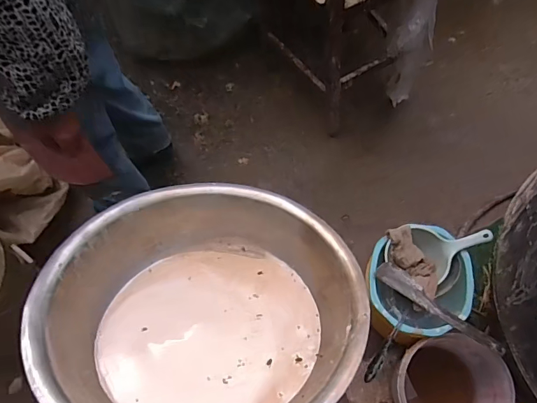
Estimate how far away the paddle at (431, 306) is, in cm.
97.5
